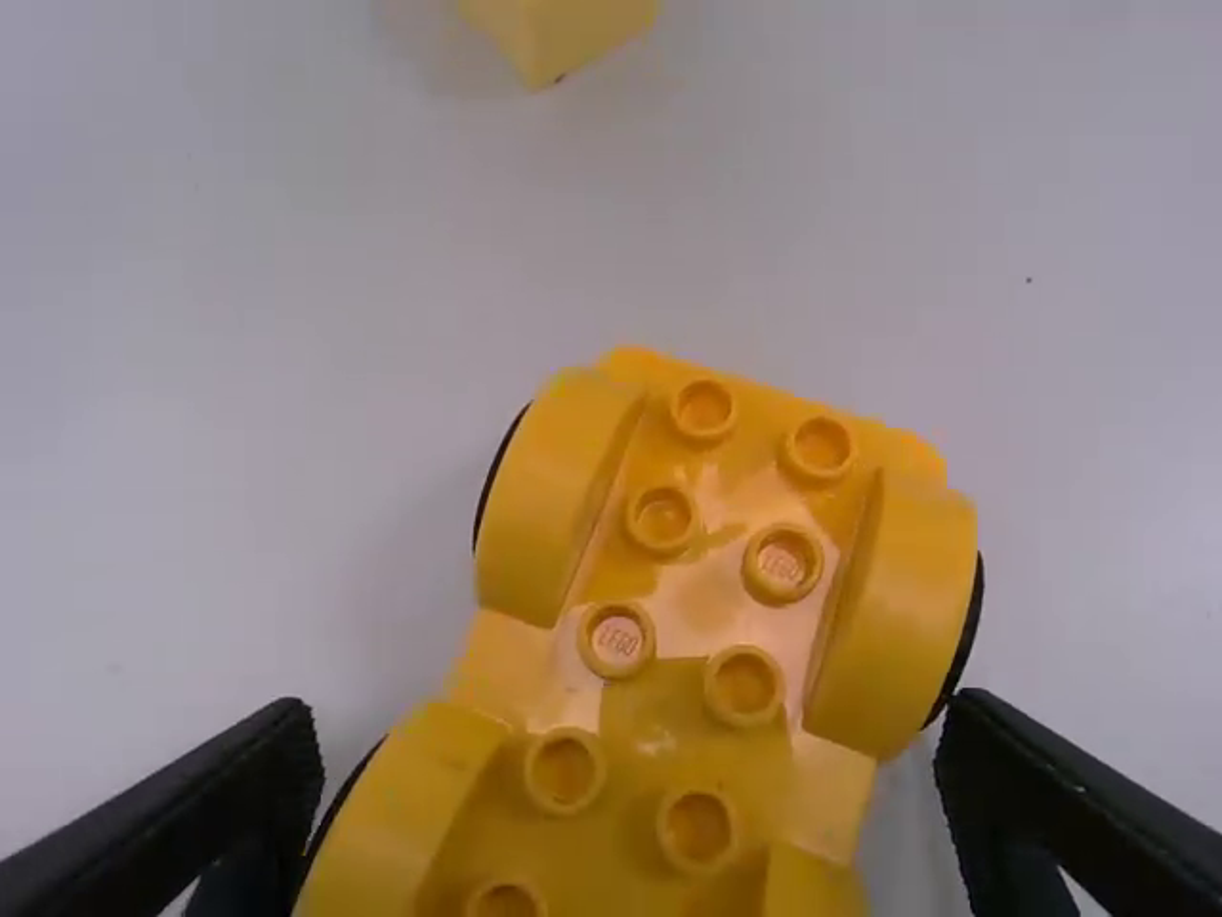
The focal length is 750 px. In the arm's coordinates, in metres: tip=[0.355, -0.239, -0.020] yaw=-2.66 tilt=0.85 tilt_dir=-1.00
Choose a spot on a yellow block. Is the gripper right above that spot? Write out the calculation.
Yellow block: pixel (558, 29)
Going straight down, the gripper lands at: (631, 736)
Gap right in the image: about -0.012 m
Gap up in the image: about 0.129 m
Image right, in the arm's axes = (cos(yaw), sin(yaw)) = (cos(-2.66), sin(-2.66)) = (-0.886, -0.463)
Image up, in the arm's axes = (-sin(yaw), cos(yaw)) = (0.463, -0.886)
Move = gap right * image right + gap up * image up = -0.012 * (-0.886, -0.463) + 0.129 * (0.463, -0.886) = (0.070, -0.109) m
Goal = tip + move = (0.355, -0.239) + (0.070, -0.109) = (0.425, -0.348) m
Distance to move = sqrt(0.070^2 + (-0.109)^2) = 0.130 m
Lined up (within 0.02 m)? 0.130 >= 0.02, so no
